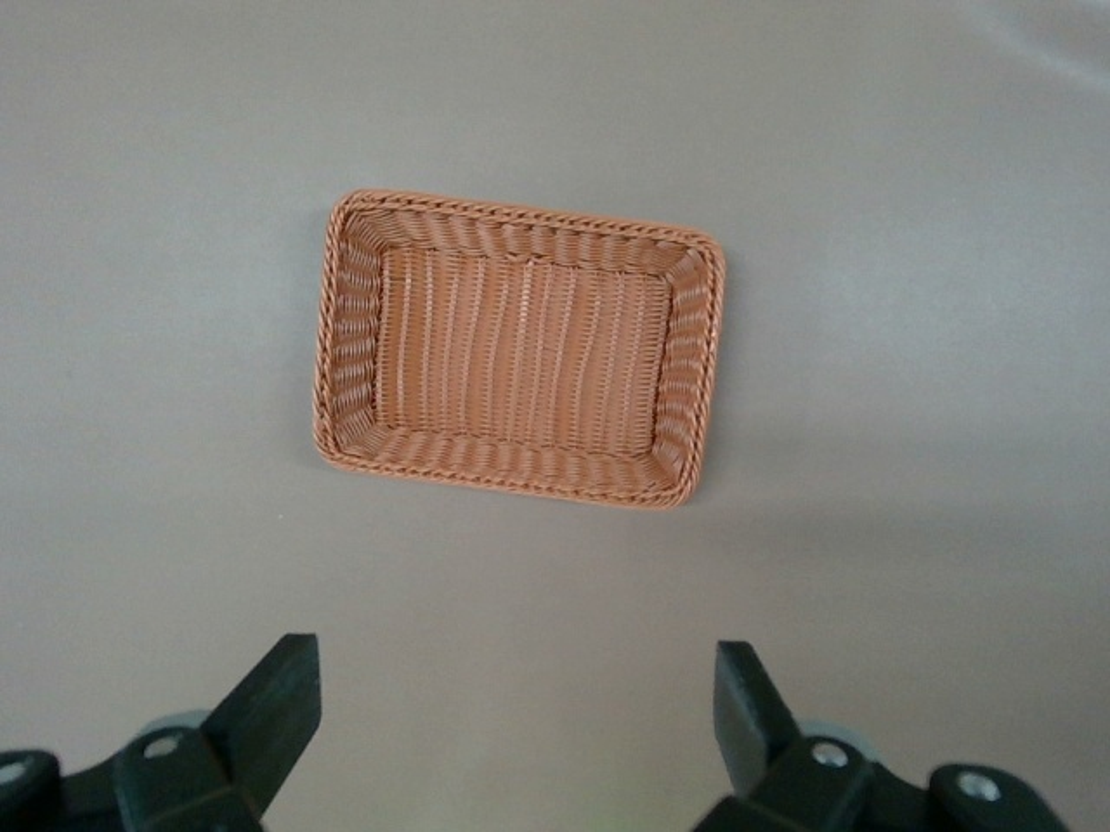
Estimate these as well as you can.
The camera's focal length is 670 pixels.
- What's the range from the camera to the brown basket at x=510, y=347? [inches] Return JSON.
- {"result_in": 25.1}
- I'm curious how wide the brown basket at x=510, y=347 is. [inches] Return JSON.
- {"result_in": 9.5}
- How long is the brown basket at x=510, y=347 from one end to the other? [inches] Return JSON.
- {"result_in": 13.4}
